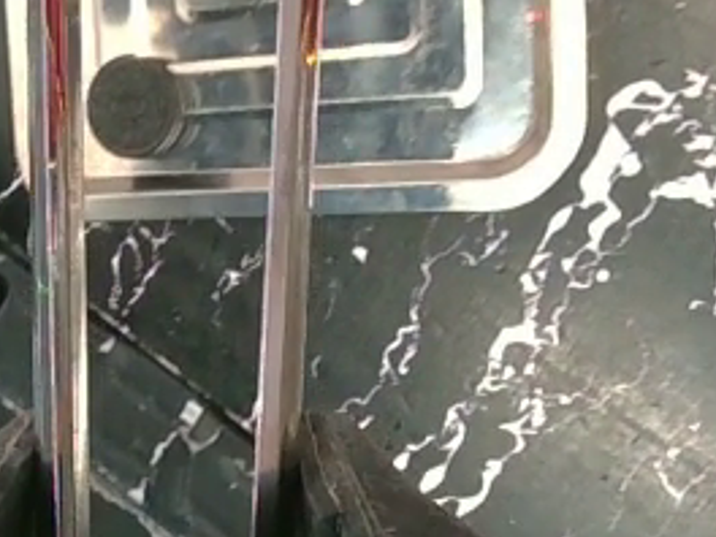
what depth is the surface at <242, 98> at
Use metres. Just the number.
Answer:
0.466
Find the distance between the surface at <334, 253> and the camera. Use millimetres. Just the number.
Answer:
461
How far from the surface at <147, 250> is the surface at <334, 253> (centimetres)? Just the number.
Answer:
9.2
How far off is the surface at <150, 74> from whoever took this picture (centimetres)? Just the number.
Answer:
46.4
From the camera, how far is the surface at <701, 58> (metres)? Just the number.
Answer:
0.408
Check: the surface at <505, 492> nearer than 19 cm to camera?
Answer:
nope
